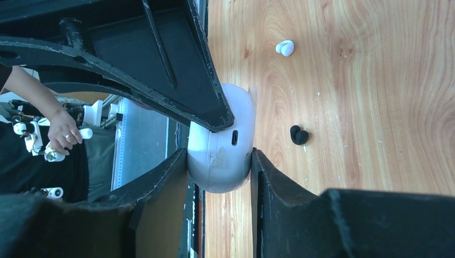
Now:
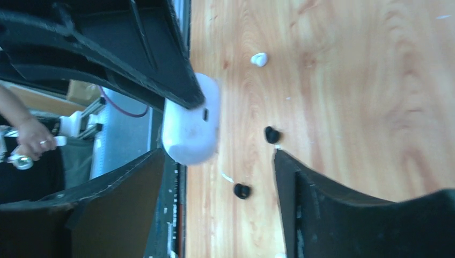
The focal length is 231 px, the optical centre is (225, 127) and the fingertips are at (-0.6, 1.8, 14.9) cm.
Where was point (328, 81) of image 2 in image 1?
[368, 74]
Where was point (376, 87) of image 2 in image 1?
[434, 83]
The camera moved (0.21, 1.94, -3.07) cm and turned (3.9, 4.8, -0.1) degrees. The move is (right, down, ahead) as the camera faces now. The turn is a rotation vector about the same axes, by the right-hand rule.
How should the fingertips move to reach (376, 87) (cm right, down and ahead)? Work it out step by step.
Match in image 1: (434, 83)
Lens distortion: small
Corrected for the turn = (434, 83) rotated by (-3.9, -4.8, 0.1) degrees = (399, 102)
Disparity in x = 399 − 376 = 23 px
Pixels from centre = 399 − 225 = 174 px
Depth = (focal length × move right − pixels from centre × move ahead) / disparity = (231 × 0.21 − 174 × (-3.07)) / 23 = (48.51 − (-534.18)) / 23 = 582.69 / 23 = 25.3 cm
Right of the camera ≈ 16.8 cm
Down from the camera ≈ -4.4 cm
Offset = (right, down, depth) − fingertips = (16.8, -4.4, 25.3) − (-0.6, 1.8, 14.9) = (17.4, -6.2, 10.4) cm
Between the fingers? no
